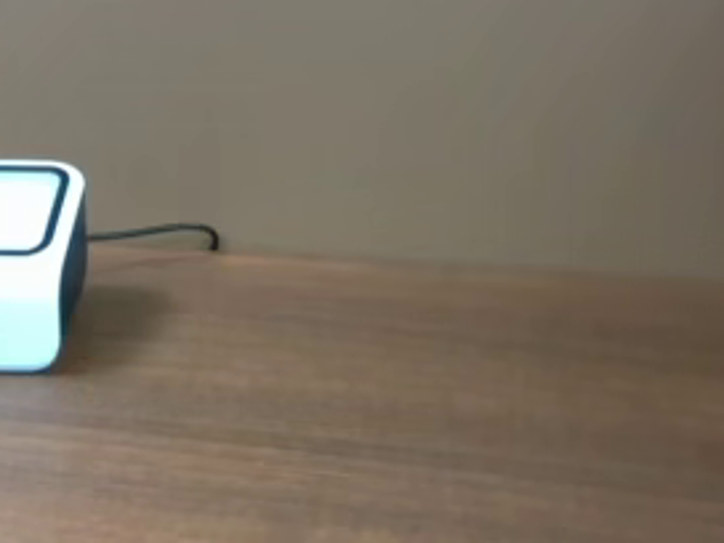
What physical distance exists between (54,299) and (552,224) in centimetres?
35.4

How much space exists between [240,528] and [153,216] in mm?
322

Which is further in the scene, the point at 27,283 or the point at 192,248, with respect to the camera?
the point at 192,248

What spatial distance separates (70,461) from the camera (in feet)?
1.33

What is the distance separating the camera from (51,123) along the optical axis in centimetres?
61.0

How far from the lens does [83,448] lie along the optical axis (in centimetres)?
41.8

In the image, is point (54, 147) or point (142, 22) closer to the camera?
point (142, 22)

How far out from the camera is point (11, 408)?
445 millimetres

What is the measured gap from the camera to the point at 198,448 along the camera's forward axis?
1.401 feet

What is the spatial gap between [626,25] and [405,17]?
0.14 meters

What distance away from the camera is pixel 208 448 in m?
0.43

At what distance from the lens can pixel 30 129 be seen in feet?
2.01

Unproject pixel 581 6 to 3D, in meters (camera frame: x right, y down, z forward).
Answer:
(0.138, -0.169, 0.574)

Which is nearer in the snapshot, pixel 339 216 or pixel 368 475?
pixel 368 475

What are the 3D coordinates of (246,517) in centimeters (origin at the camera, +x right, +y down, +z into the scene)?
(-5.3, 11.0, 38.3)

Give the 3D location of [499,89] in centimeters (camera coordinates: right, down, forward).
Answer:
(9.0, -12.2, 59.7)

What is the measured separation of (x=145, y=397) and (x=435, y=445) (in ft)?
0.52

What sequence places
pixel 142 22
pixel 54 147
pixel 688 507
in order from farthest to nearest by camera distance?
pixel 54 147, pixel 142 22, pixel 688 507

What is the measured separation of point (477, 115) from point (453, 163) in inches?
1.45

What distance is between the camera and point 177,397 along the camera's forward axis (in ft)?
1.53

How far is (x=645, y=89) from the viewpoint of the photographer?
0.60m

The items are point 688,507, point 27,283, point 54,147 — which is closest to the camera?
point 688,507

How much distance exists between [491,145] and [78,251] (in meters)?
0.29
